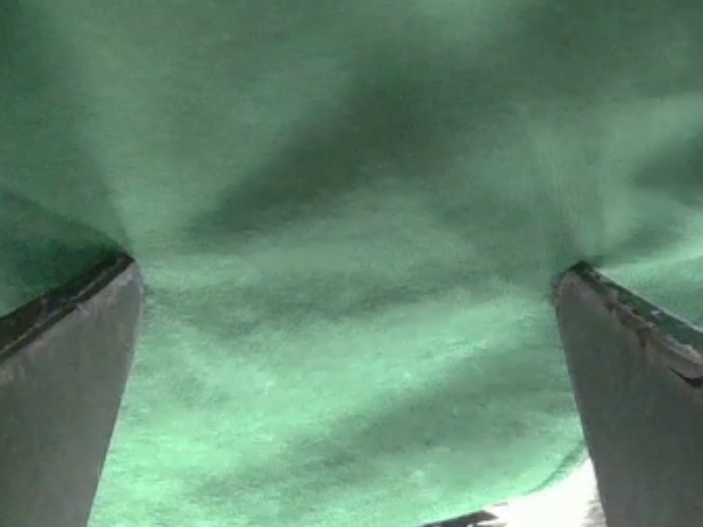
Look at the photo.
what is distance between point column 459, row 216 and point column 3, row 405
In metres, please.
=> approx. 0.069 m
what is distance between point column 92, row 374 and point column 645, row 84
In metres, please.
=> approx. 0.093 m
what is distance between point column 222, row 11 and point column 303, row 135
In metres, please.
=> approx. 0.021 m
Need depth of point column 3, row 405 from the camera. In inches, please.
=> approx. 3.8 in
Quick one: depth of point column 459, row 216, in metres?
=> approx. 0.126 m
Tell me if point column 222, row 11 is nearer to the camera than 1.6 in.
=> nope
